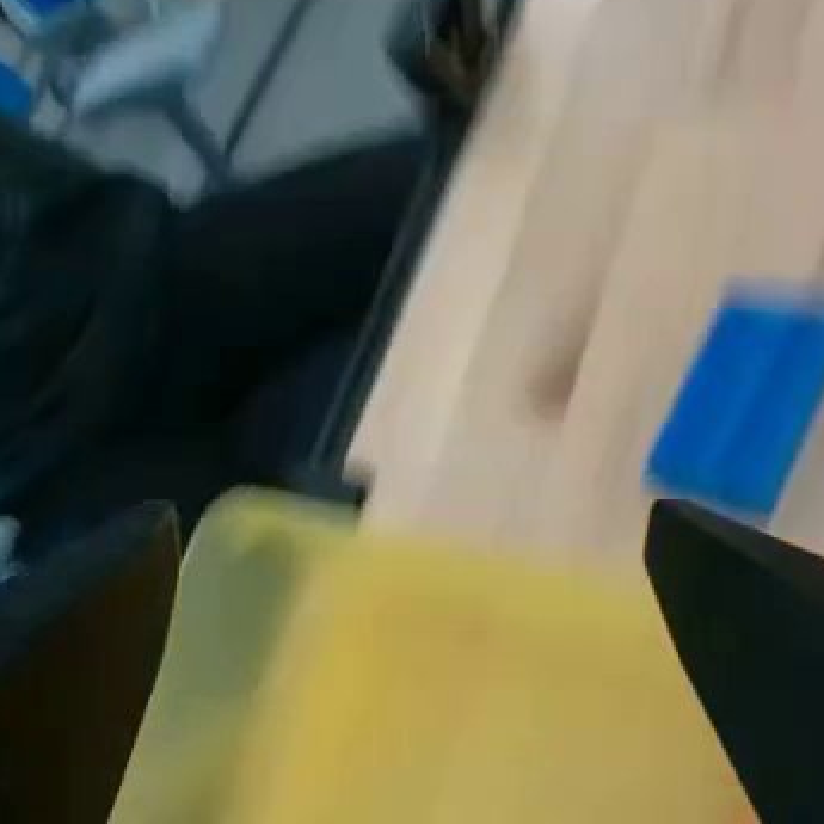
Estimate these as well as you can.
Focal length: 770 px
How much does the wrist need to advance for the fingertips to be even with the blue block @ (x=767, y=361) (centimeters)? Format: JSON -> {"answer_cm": 10.6}
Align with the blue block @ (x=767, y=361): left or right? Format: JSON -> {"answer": "right"}
